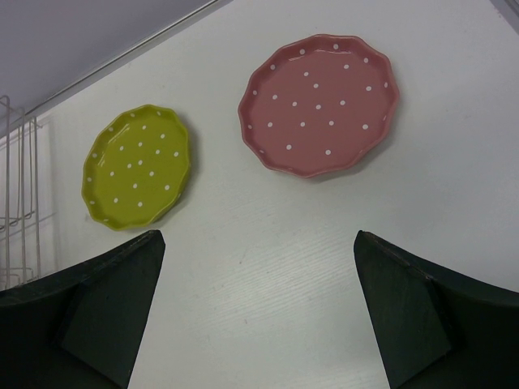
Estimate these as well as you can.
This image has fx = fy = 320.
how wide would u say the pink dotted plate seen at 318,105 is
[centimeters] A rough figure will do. roughly 19 cm
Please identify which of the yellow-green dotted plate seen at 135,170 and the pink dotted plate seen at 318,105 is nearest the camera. the pink dotted plate
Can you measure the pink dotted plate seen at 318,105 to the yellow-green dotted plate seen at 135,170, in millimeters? roughly 280 mm
